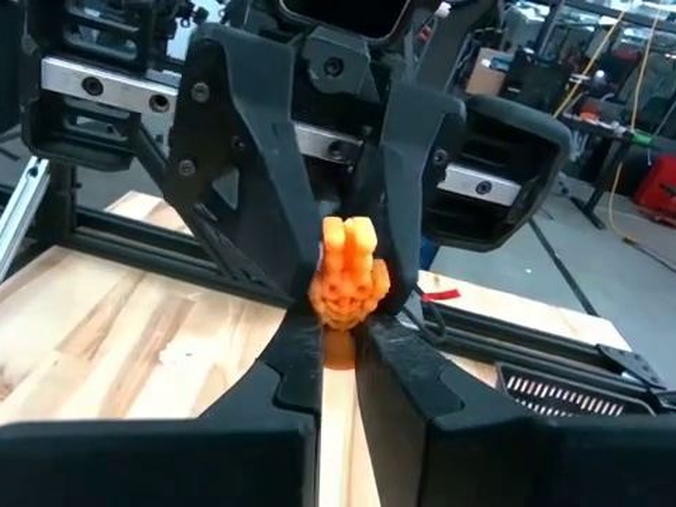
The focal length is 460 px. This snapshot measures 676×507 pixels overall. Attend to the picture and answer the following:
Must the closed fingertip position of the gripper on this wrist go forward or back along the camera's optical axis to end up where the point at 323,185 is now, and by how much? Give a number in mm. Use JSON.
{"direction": "forward", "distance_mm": 59}

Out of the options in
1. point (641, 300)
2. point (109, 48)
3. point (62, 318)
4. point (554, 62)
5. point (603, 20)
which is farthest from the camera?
point (603, 20)

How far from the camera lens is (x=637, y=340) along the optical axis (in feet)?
7.956

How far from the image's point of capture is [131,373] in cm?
39.4

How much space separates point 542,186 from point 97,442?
0.177 m

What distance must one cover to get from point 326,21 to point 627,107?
474.0 cm

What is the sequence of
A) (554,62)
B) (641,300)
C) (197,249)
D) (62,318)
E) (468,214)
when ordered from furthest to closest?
1. (554,62)
2. (641,300)
3. (197,249)
4. (62,318)
5. (468,214)

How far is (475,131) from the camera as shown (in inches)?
6.88

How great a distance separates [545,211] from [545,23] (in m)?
1.484

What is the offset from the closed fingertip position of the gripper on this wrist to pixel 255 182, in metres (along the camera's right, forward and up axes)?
(-0.024, 0.003, 0.036)

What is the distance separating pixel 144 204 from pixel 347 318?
642 millimetres

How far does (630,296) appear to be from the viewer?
288.5cm

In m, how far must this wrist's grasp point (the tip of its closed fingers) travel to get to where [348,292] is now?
0.017

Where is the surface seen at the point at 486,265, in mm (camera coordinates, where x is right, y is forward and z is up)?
(850, 2700, -68)

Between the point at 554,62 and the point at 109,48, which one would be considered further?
the point at 554,62

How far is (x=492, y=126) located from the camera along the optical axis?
174 mm

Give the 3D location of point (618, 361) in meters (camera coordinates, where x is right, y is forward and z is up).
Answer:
(0.345, 0.585, -0.133)

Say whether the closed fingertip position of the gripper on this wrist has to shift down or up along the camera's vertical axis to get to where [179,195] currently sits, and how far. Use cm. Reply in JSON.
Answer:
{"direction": "up", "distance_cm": 3.6}

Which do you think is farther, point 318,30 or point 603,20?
point 603,20

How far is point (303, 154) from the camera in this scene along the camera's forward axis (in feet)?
0.520

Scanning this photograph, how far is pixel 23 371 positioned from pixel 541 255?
3.133 m

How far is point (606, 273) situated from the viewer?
10.202 feet

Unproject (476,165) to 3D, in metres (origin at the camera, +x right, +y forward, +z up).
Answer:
(0.053, 0.180, 0.034)

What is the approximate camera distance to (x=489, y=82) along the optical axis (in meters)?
3.559

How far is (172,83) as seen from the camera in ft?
0.481

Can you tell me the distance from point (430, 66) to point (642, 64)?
4.445m

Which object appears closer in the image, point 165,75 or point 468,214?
point 165,75
